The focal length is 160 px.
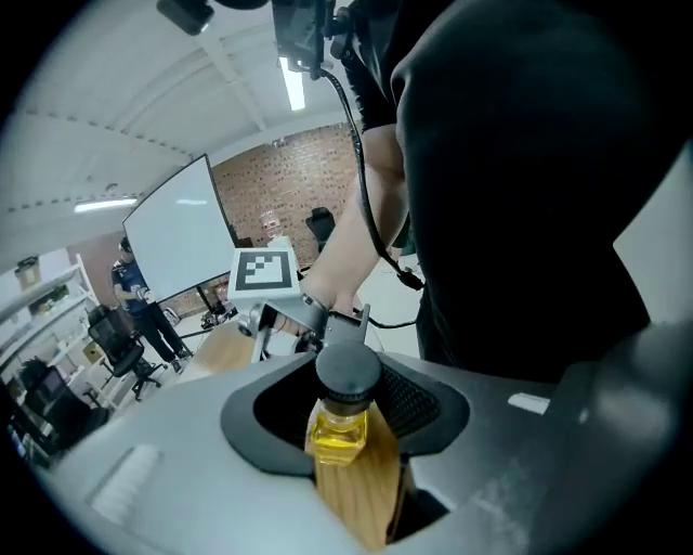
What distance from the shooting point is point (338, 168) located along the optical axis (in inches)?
99.01

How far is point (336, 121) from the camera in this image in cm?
223.5

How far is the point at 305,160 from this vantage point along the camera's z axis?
7.831ft

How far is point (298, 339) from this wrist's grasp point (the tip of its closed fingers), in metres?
0.064

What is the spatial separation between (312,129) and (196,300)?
411.0cm

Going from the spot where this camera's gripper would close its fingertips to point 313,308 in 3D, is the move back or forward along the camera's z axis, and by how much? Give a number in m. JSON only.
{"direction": "forward", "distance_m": 0.043}

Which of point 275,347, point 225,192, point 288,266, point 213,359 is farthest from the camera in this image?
point 225,192

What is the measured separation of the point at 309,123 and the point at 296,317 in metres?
3.361

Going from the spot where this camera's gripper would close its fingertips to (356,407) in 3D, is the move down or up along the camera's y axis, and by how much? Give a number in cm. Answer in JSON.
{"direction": "down", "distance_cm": 2.1}

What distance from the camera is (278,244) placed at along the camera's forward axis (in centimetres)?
247.3

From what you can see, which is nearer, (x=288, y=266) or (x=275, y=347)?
(x=275, y=347)

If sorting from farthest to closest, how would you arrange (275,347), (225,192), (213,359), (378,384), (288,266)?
(225,192), (213,359), (288,266), (275,347), (378,384)

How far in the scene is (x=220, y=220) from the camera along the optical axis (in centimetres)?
102.0

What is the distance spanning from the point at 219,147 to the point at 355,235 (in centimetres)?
362.8

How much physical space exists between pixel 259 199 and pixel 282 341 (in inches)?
118.94

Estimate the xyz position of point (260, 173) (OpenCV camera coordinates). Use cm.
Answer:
(-144.4, -167.6, 232.6)

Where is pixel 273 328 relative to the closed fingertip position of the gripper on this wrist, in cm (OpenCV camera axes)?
(-7.6, -0.1, 3.1)

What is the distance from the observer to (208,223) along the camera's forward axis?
100.8 cm

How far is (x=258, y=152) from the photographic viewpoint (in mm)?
2198

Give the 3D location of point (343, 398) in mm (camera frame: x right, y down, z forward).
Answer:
(-1, 66, 73)

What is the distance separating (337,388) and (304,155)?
3130mm

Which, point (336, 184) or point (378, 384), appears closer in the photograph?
point (378, 384)

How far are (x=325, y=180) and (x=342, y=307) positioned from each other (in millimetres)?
2867

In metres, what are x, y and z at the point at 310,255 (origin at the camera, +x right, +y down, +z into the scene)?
(-0.643, -0.324, 2.877)

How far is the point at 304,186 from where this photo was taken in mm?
2525

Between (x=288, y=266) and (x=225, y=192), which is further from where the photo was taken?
(x=225, y=192)

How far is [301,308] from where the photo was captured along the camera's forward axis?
147 mm
